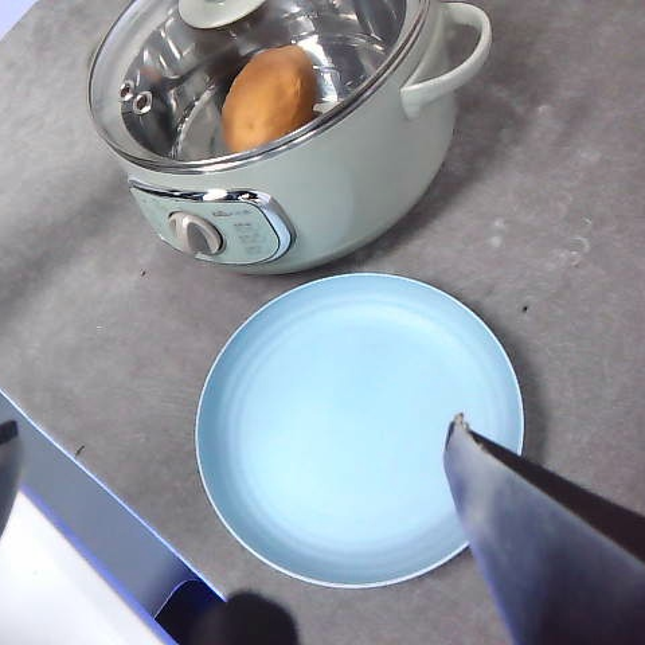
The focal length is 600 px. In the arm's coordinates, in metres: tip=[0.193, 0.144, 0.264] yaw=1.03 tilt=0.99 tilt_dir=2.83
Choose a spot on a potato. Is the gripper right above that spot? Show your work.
Potato: at (269, 98)
Where the gripper would land: (381, 611)
Offset right in the image: about -0.024 m
Offset up in the image: about 0.310 m
Image right, in the arm's axes = (cos(yaw), sin(yaw)) = (cos(1.03), sin(1.03)) = (0.515, 0.857)
Image up, in the arm's axes = (-sin(yaw), cos(yaw)) = (-0.857, 0.515)
Move = offset right * image right + offset up * image up = -0.024 * (0.515, 0.857) + 0.310 * (-0.857, 0.515) = (-0.278, 0.139) m
Target = tip + move = (0.193, 0.144) + (-0.278, 0.139) = (-0.085, 0.283) m
Length of the move = sqrt((-0.278)^2 + 0.139^2) = 0.311 m
Lined up (within 0.02 m)? 0.311 >= 0.02, so no
